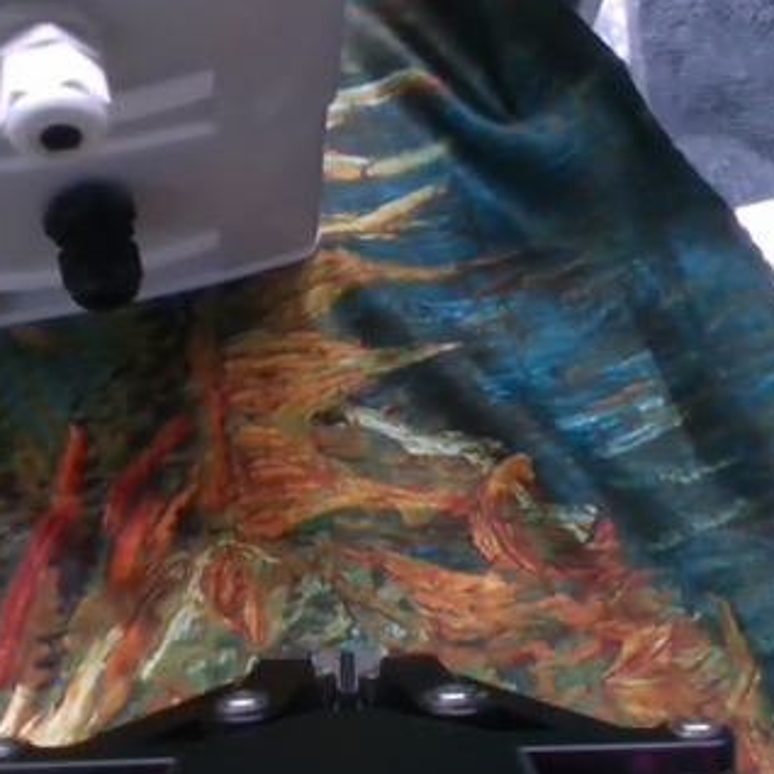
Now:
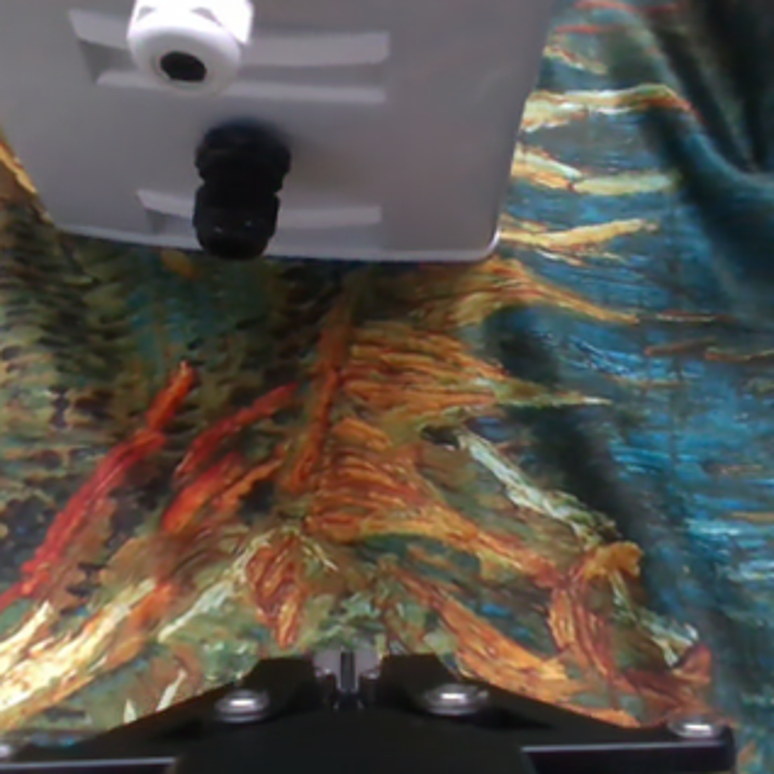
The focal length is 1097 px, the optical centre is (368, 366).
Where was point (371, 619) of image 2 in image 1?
[325, 594]
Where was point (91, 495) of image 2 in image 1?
[30, 571]
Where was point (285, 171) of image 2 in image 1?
[133, 217]
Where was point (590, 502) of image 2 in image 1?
[474, 432]
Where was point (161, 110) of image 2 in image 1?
[5, 190]
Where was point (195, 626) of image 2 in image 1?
[174, 654]
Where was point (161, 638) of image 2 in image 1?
[145, 676]
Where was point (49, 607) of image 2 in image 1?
[24, 688]
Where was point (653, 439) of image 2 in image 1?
[506, 364]
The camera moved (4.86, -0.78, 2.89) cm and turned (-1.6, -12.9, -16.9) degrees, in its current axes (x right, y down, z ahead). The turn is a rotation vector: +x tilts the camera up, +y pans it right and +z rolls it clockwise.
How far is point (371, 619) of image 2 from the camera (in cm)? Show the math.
Same point in image 1: (325, 594)
Lens distortion: small
Without the rotation = (325, 594) rotated by (1.6, 12.9, 16.9) degrees = (509, 579)
Parallax in x = 509 − 371 = 138 px
Pixels from centre = 509 − 368 = 141 px
Depth = (focal length × move right − pixels from centre × move ahead) / parallax = (1097 × 4.86 − 141 × 2.89) / 138 = (5331.42 − 407.49) / 138 = 4923.93 / 138 = 35.7 cm
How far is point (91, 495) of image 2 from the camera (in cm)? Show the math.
Same point in image 1: (30, 571)
Lens distortion: small
Without the rotation = (30, 571) rotated by (1.6, 12.9, 16.9) degrees = (247, 465)
Parallax in x = 247 − 91 = 156 px
Pixels from centre = 247 − 368 = -121 px
Depth = (focal length × move right − pixels from centre × move ahead) / parallax = (1097 × 4.86 − (-121) × 2.89) / 156 = (5331.42 − (-349.69)) / 156 = 5681.11 / 156 = 36.4 cm
